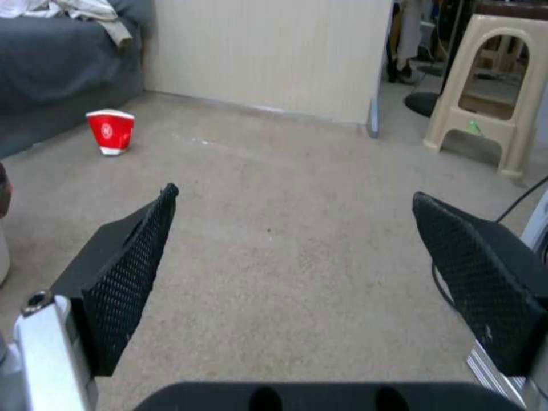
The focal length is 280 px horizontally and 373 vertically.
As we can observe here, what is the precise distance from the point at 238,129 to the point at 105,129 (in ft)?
1.621

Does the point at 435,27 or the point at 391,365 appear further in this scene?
the point at 435,27

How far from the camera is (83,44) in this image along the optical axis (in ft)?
3.331

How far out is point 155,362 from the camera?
43.4 cm

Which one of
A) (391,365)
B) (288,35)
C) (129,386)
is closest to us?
(129,386)

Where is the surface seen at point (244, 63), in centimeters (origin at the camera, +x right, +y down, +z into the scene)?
(-15.1, -52.4, 135.4)

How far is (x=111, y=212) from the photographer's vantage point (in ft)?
2.342

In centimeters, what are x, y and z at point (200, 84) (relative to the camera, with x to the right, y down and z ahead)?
(-38.8, -47.3, 142.7)

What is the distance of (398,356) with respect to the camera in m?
0.470

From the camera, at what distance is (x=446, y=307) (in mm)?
558

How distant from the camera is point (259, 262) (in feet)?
2.029

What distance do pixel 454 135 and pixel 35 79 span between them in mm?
1718

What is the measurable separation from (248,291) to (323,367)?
0.599ft

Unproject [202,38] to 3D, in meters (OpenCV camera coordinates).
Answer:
(-0.352, -0.612, 1.343)

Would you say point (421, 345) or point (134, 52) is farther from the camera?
point (134, 52)

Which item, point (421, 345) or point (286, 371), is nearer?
point (286, 371)

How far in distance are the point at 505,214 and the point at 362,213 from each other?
43.0 centimetres

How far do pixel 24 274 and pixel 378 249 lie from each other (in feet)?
2.475

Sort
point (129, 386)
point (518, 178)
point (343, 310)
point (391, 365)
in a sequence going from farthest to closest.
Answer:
point (518, 178), point (343, 310), point (391, 365), point (129, 386)

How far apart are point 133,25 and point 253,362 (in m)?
1.311

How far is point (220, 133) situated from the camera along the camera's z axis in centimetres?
114.5

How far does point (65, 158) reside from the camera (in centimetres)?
90.4

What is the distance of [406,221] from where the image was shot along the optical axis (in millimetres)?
778
